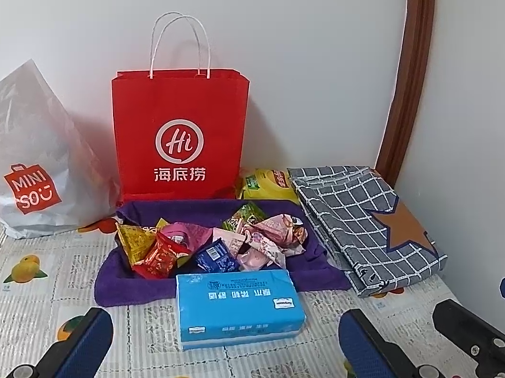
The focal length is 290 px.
Q: Suppose the purple cloth at column 117, row 285 gets bumped leftward in the photo. Does that move it toward the centre?
A: no
Q: To move the purple cloth at column 117, row 285 toward the frame edge it is already nearest, should the wrist yaw left or right?
A: right
Q: If a sensor reports each object's distance from the lens in meters, which reading would be higher, the yellow packet at column 263, row 184 or the blue tissue pack?
A: the yellow packet
Q: Treating the picture as a map oriented with north at the top, which is further south: the blue tissue pack or the yellow packet at column 263, row 184?
A: the blue tissue pack
Q: With +z pointing forward from the camera, does the blue tissue pack have the greater z coordinate compared with the yellow packet at column 263, row 184?
A: no
